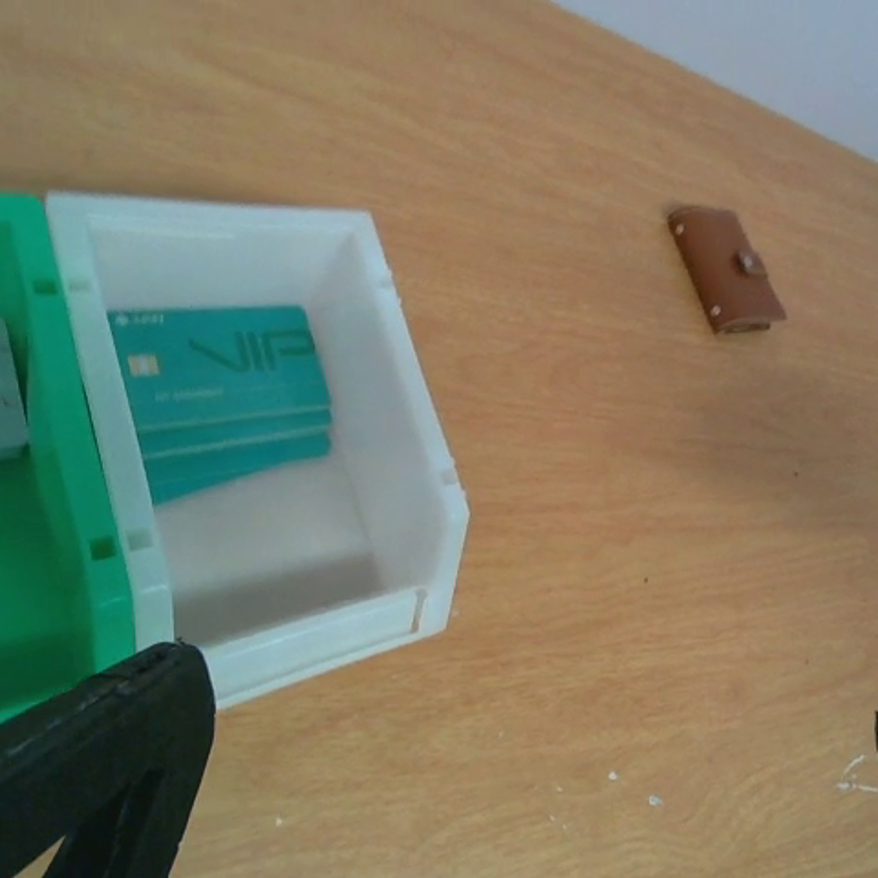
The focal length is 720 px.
(1) If someone wants the gripper to back off from the teal credit card located at (198,364), which way, right or left, should they move it in the camera's view?
Solution: Right
(2) Suppose the picture were reflected as in a mirror. Where would the gripper sit relative to the teal credit card located at (198,364), left or right?
Solution: Left
